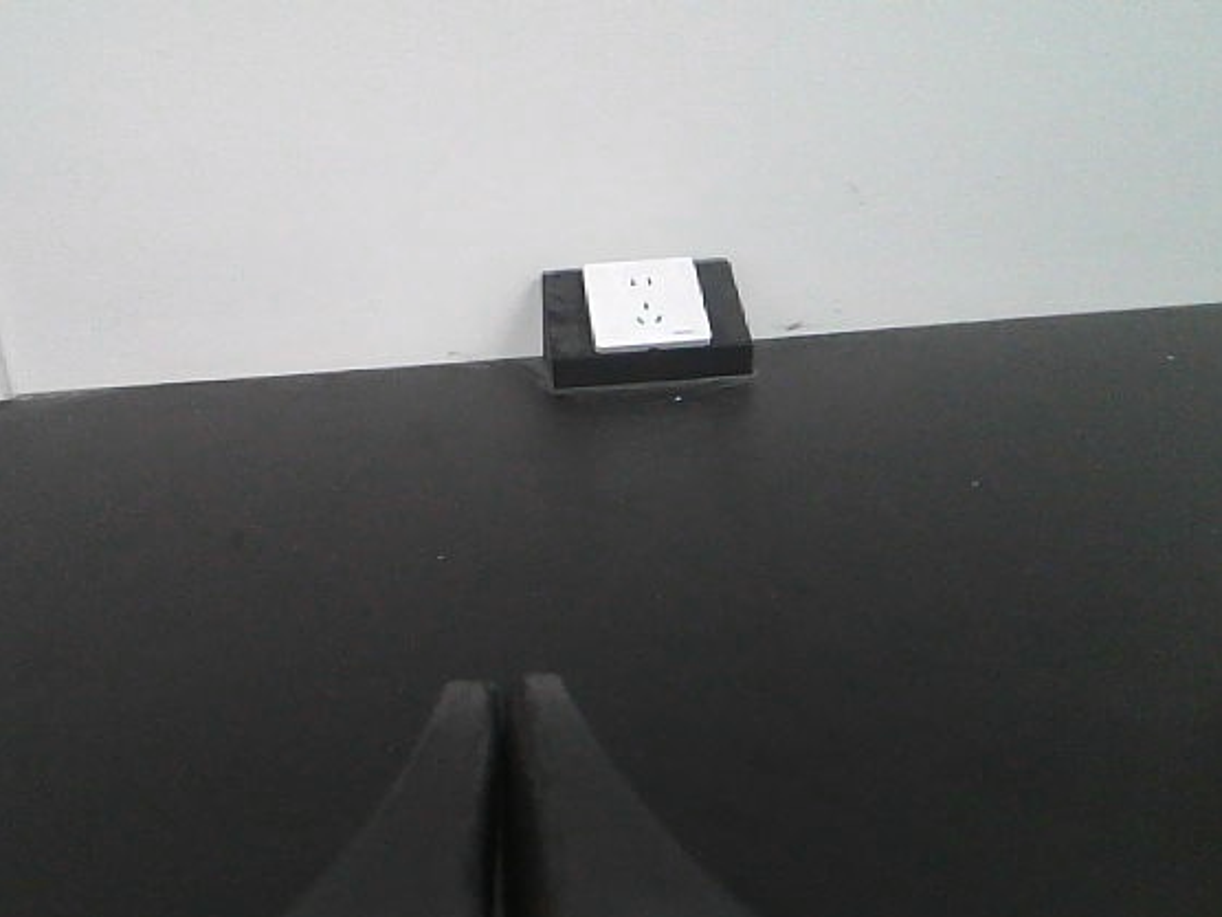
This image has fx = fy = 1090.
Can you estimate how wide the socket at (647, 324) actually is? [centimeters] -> around 8.4 centimeters
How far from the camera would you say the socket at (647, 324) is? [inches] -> around 30.9 inches
